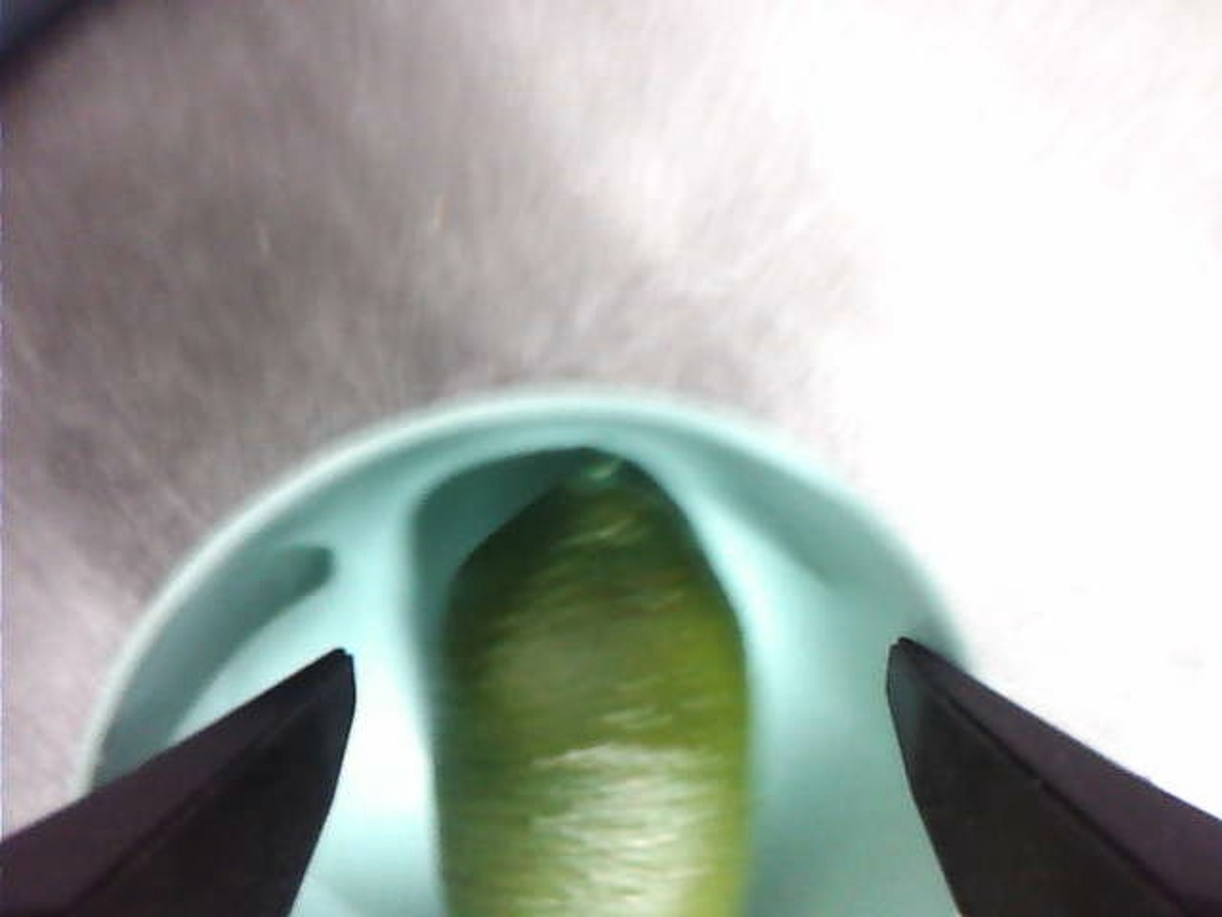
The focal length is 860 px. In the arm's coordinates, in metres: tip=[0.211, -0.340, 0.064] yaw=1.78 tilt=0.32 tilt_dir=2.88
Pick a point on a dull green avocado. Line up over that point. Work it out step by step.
Dull green avocado: pixel (592, 721)
Going straight down, the gripper lands at: (627, 656)
Offset right in the image ≈ -0.005 m
Offset up in the image ≈ -0.009 m
Image right, in the arm's axes = (cos(yaw), sin(yaw)) = (cos(1.78), sin(1.78)) = (-0.208, 0.978)
Image up, in the arm's axes = (-sin(yaw), cos(yaw)) = (-0.978, -0.208)
Move = offset right * image right + offset up * image up = -0.005 * (-0.208, 0.978) + (-0.009) * (-0.978, -0.208) = (0.010, -0.003) m
Target = tip + move = (0.211, -0.340) + (0.010, -0.003) = (0.221, -0.343) m
Length of the move = sqrt(0.010^2 + (-0.003)^2) = 0.010 m
Lined up before moving (within 0.02 m)? 0.010 < 0.02, so yes
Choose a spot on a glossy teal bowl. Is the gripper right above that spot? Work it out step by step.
Glossy teal bowl: pixel (340, 558)
Going straight down, the gripper lands at: (627, 656)
Offset right in the image ≈ -0.046 m
Offset up in the image ≈ 0.010 m
Image right, in the arm's axes = (cos(yaw), sin(yaw)) = (cos(1.78), sin(1.78)) = (-0.208, 0.978)
Image up, in the arm's axes = (-sin(yaw), cos(yaw)) = (-0.978, -0.208)
Move = offset right * image right + offset up * image up = -0.046 * (-0.208, 0.978) + 0.010 * (-0.978, -0.208) = (0.000, -0.047) m
Target = tip + move = (0.211, -0.340) + (0.000, -0.047) = (0.211, -0.387) m
Length of the move = sqrt(0.000^2 + (-0.047)^2) = 0.047 m
Lined up (within 0.02 m)? 0.047 >= 0.02, so no
